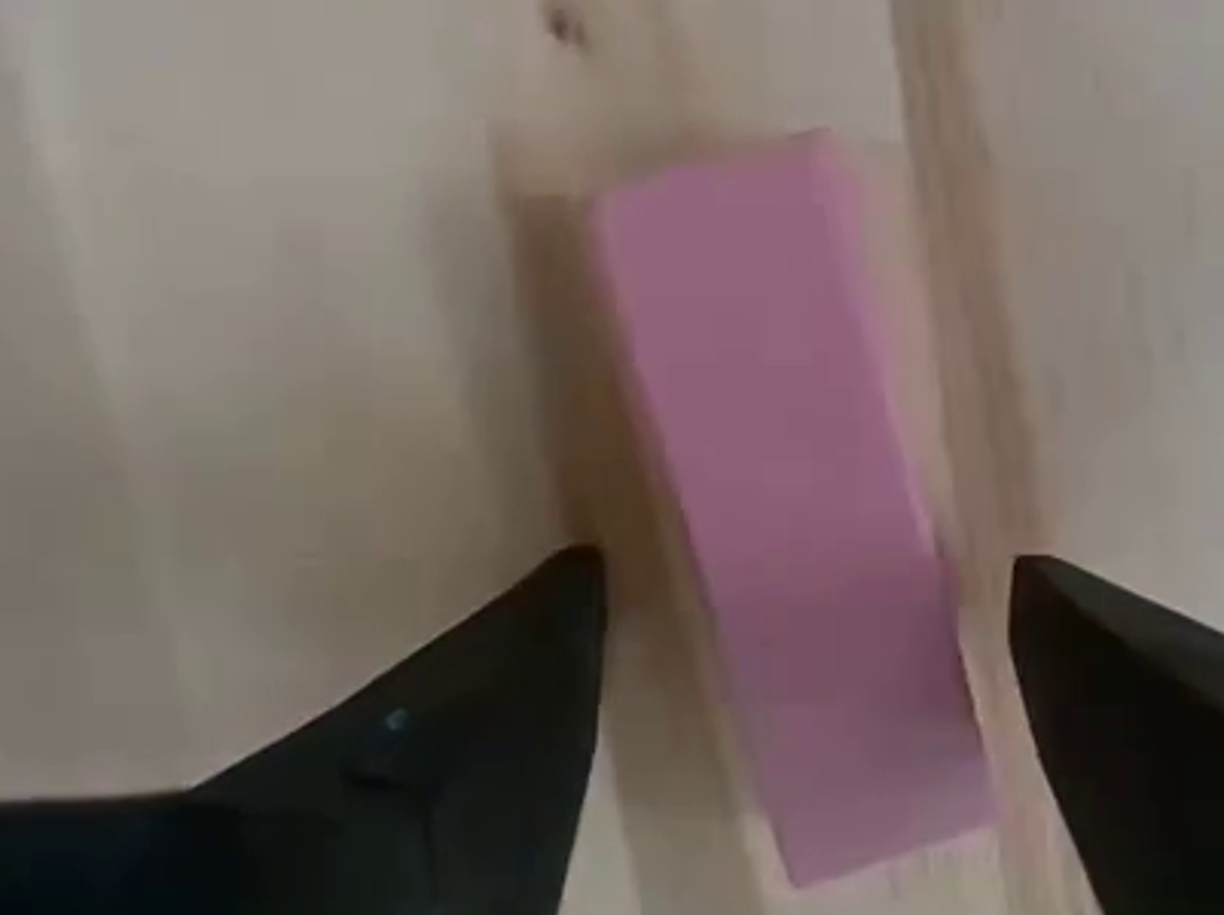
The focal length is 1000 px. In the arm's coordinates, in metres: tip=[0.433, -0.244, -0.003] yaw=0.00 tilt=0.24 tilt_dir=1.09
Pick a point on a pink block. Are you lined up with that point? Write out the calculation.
Pink block: pixel (792, 608)
Where the gripper would land: (831, 593)
Gap right in the image ≈ -0.006 m
Gap up in the image ≈ 0.003 m
Image right, in the arm's axes = (cos(yaw), sin(yaw)) = (cos(0.00), sin(0.00)) = (1.000, 0.000)
Image up, in the arm's axes = (-sin(yaw), cos(yaw)) = (0.000, 1.000)
Move = gap right × image right + gap up × image up = -0.006 × (1.000, 0.000) + 0.003 × (0.000, 1.000) = (-0.006, 0.003) m
New position = tip + move = (0.433, -0.244) + (-0.006, 0.003) = (0.427, -0.241) m
Distance to move = √((-0.006)² + 0.003²) = 0.007 m
Lined up (within 0.02 m)? 0.007 < 0.02, so yes
